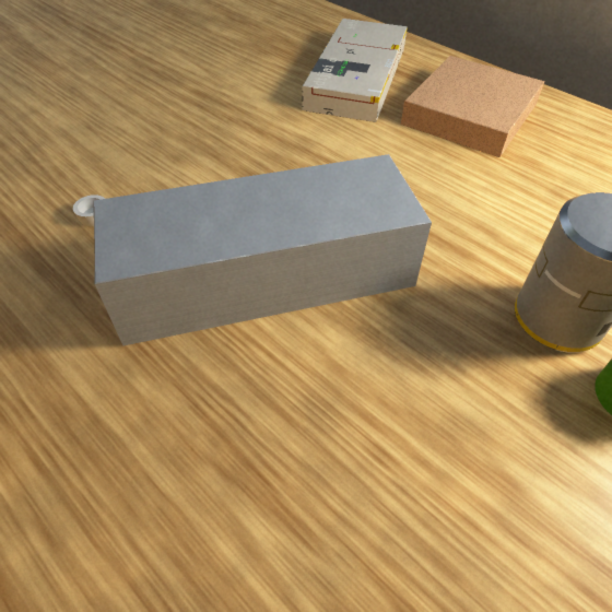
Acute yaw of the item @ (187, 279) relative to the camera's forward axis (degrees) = 75
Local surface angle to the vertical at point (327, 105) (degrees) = 0
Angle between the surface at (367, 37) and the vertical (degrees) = 90
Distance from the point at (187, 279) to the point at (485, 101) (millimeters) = 437
